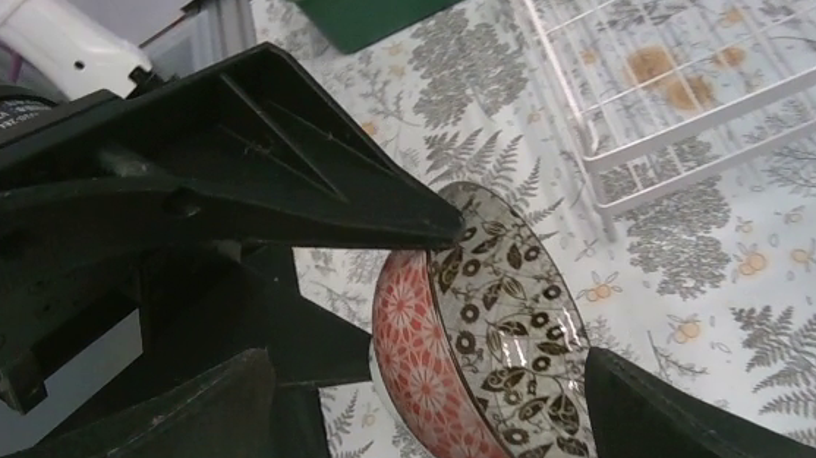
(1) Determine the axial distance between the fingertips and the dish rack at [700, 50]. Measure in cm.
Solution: 33.4 centimeters.
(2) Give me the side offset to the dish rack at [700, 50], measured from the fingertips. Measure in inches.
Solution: Right by 8.0 inches.
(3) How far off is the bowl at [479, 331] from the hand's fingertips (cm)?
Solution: 8.9 centimeters.
